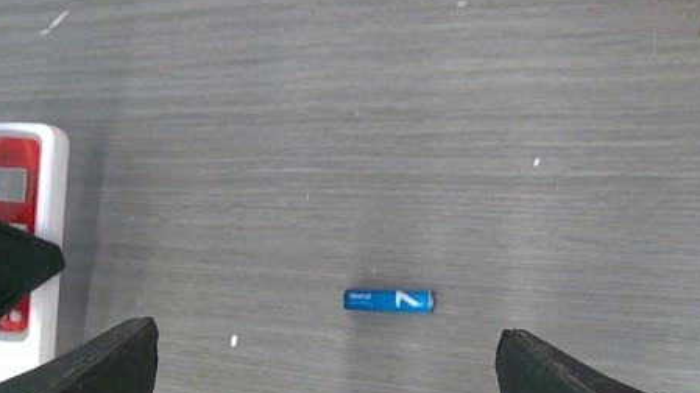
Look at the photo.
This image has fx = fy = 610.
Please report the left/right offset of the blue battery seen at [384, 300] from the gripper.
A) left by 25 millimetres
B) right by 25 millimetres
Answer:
B
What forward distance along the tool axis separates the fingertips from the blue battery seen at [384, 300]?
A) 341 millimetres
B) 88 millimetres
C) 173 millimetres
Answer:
B
